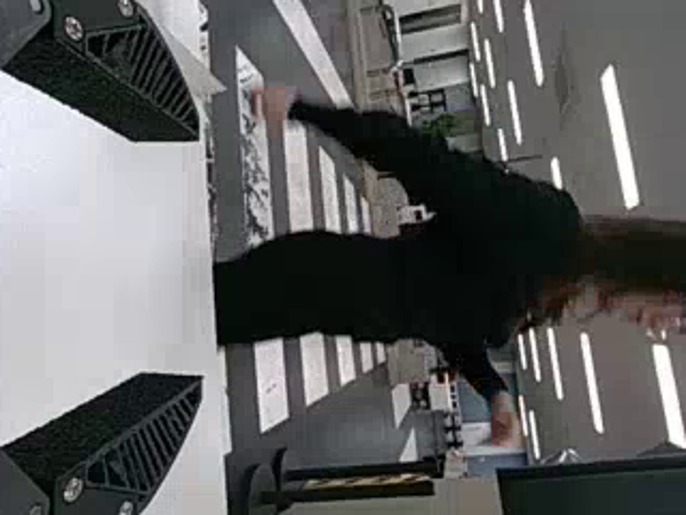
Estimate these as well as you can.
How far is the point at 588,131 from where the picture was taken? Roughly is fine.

Approx. 4.8 m

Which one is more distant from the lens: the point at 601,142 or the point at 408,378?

The point at 408,378

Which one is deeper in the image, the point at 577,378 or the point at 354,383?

The point at 577,378

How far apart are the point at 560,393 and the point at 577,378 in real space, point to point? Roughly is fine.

Approx. 1.5 m

